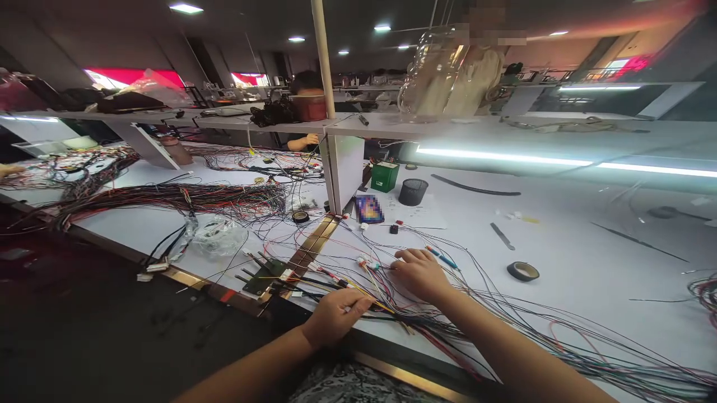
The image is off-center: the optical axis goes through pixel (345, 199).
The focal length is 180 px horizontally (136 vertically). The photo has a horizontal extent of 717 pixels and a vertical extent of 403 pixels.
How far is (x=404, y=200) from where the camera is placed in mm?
629

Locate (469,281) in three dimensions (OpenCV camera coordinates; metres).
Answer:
(0.279, 0.245, 0.400)

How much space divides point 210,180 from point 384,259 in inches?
35.94

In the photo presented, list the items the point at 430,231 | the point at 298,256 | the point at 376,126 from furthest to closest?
1. the point at 430,231
2. the point at 298,256
3. the point at 376,126

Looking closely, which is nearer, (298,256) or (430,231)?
(298,256)

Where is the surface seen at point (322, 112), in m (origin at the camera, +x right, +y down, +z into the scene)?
(-0.057, -0.282, 0.427)

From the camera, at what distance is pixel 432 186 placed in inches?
29.23

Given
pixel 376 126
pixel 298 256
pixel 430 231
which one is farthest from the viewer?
pixel 430 231

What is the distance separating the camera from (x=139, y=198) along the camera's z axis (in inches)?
27.74

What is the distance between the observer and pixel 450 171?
0.85 meters

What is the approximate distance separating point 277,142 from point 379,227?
2855 mm

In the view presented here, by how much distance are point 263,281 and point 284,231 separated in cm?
18.4

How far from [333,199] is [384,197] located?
22.6 cm

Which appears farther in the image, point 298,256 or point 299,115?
point 298,256

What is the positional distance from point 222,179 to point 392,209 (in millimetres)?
820

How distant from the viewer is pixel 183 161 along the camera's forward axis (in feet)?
3.36

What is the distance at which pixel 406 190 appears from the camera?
0.61 m

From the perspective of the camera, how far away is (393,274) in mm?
402

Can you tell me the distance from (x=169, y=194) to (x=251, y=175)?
1.057 ft

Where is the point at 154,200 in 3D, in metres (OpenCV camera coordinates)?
(-0.763, 0.004, 0.705)

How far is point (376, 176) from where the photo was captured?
0.69 metres

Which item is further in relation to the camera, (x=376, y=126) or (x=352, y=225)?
(x=352, y=225)

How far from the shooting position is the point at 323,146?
40.4 centimetres
